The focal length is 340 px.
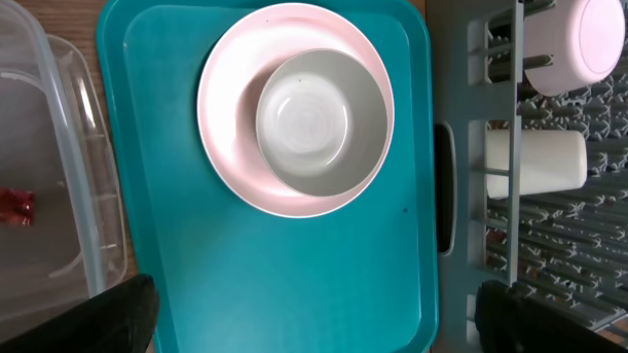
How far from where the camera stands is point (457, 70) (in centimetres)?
34.0

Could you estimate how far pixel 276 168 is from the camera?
0.962 feet

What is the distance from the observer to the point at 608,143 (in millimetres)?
489

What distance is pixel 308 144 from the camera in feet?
1.038

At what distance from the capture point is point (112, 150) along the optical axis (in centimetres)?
25.8

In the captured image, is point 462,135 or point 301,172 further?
point 462,135

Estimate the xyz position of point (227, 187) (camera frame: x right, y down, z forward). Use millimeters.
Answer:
(-77, 10, 298)

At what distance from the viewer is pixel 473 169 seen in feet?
1.119

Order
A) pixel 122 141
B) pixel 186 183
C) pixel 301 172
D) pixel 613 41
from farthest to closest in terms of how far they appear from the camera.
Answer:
pixel 613 41 → pixel 301 172 → pixel 186 183 → pixel 122 141

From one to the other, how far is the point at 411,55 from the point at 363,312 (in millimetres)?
288

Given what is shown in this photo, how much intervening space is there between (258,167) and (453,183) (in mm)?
213

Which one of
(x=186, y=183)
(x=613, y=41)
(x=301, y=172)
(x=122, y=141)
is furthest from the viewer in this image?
(x=613, y=41)

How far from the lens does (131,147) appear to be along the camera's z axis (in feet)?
0.847

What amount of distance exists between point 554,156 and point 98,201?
0.405 metres

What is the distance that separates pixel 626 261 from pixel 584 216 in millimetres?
73

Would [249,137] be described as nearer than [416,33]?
Yes

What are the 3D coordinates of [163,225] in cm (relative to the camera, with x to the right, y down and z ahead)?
(-12.5, 4.1, 28.0)

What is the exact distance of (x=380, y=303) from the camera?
383 mm

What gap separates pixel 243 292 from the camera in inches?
12.42

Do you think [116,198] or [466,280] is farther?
[466,280]

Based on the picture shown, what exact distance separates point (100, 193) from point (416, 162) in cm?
30.8

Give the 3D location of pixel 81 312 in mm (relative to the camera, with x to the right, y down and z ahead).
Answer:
(-49, 28, 70)

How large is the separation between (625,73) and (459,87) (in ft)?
1.107
